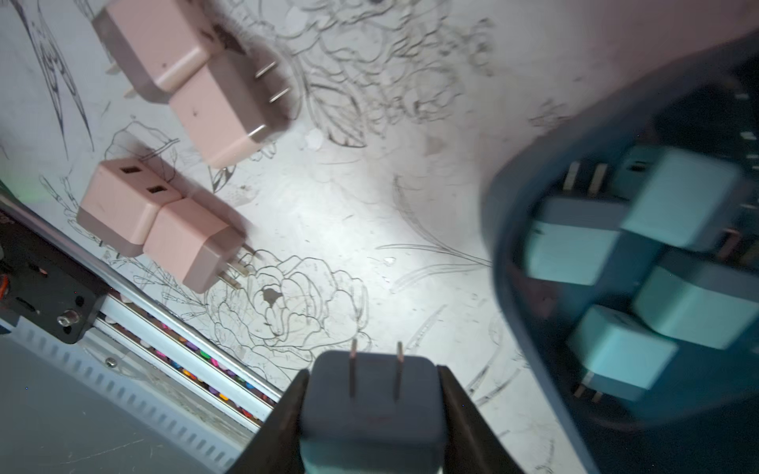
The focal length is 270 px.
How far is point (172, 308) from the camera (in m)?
0.21
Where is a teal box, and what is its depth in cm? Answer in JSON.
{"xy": [573, 234], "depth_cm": 13.8}
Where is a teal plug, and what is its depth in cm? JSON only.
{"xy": [623, 354], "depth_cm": 16.2}
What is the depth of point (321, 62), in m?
0.15
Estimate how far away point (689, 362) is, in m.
0.19
